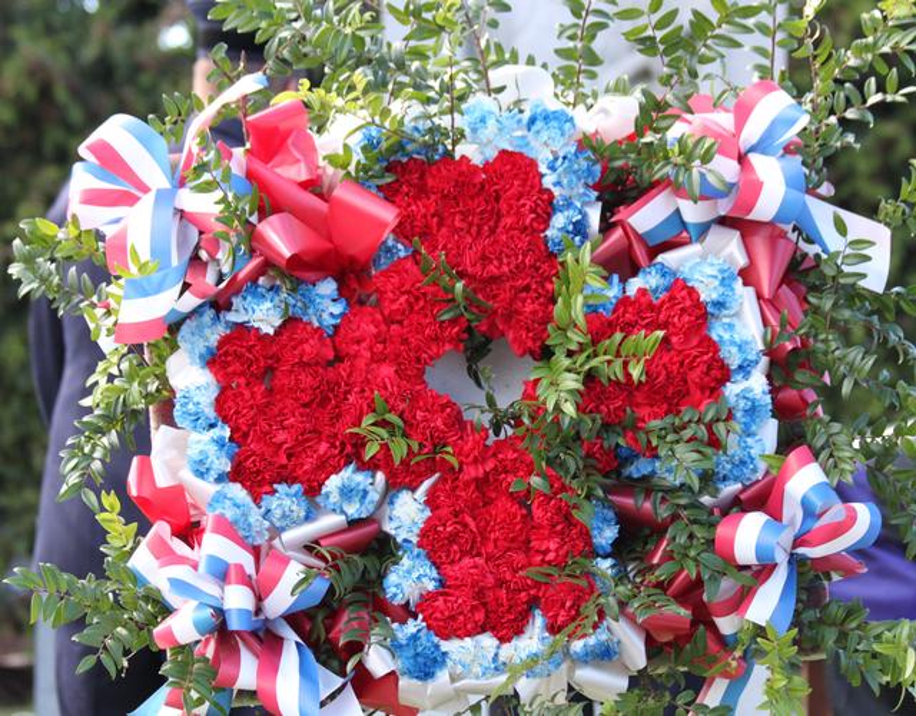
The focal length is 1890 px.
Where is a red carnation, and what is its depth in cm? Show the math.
Pixel: (451, 613)
Edge pixels: (417, 605), (483, 622)
Span in pixels = sqrt((483 - 417)^2 + (622 - 605)^2) = 68 px
Actual span ≈ 5.8 cm
Depth = focal length * actual span / span in pixels = 1890 * 5.8 / 68 = 161.2 cm
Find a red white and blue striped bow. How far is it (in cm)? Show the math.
Pixel: (153, 216)
Edge pixels: (148, 125), (153, 337)
Span in pixels = sqrt((153 - 148)^2 + (337 - 125)^2) = 212 px
Actual span ≈ 18.8 cm
Depth = focal length * actual span / span in pixels = 1890 * 18.8 / 212 = 167.6 cm
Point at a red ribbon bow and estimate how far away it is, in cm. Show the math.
Pixel: (302, 209)
Edge pixels: (261, 112), (338, 274)
Span in pixels = sqrt((338 - 261)^2 + (274 - 112)^2) = 179 px
Actual span ≈ 15.9 cm
Depth = focal length * actual span / span in pixels = 1890 * 15.9 / 179 = 167.9 cm
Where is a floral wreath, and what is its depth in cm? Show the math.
Pixel: (397, 467)
Edge pixels: (99, 324), (815, 410)
Span in pixels = sqrt((815 - 99)^2 + (410 - 324)^2) = 721 px
Actual span ≈ 63.0 cm
Depth = focal length * actual span / span in pixels = 1890 * 63.0 / 721 = 165.1 cm
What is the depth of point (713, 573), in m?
1.599
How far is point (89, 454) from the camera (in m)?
1.704
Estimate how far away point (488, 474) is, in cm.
165.1
